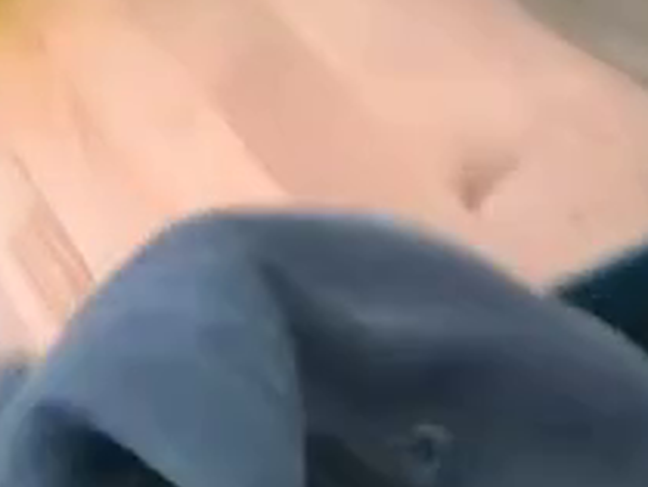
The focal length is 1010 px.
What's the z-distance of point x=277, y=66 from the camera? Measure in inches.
16.2 in
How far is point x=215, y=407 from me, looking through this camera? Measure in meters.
0.088 m
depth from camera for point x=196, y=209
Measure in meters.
0.420 m
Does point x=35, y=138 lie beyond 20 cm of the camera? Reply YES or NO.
YES
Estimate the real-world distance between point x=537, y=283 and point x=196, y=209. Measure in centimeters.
15.2 cm
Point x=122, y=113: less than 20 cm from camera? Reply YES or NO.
NO
